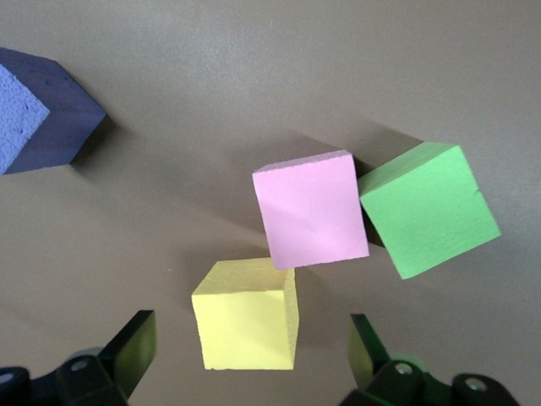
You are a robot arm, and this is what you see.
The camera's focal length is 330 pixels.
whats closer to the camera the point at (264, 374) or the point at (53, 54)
The closer one is the point at (53, 54).
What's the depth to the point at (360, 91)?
The camera is 23.3 centimetres from the point at (360, 91).
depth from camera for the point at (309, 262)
20.5 centimetres.
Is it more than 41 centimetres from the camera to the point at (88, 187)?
no
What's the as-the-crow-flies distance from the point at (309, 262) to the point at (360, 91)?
It's about 12.7 centimetres.
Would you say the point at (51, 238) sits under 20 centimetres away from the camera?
no
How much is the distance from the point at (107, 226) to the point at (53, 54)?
Straight line: 14.3 centimetres.
